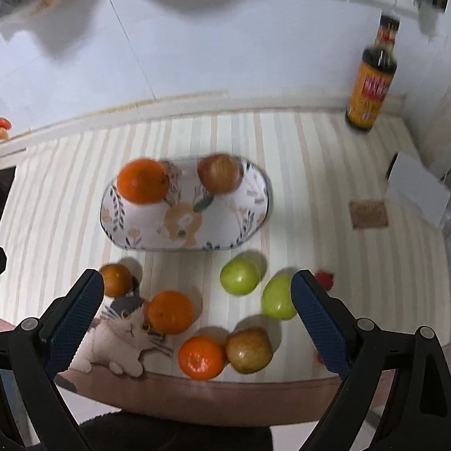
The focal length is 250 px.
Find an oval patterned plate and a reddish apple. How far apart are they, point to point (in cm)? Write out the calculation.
Oval patterned plate: pixel (254, 211), depth ≈ 36.1 cm
Reddish apple: pixel (218, 173), depth ≈ 34.2 cm
Offset across the image ≈ 7.7 cm
Depth offset = 36.1 - 34.2 = 1.9 cm
Distance = √(offset across the image² + depth offset²) = √(7.7² + 1.9²) = 7.9 cm
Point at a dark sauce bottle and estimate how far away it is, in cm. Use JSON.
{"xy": [372, 87], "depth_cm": 29.6}
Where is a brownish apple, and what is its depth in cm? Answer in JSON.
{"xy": [249, 349], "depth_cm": 25.2}
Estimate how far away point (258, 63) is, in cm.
36.9
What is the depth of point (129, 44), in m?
0.340
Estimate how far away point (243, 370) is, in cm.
25.2
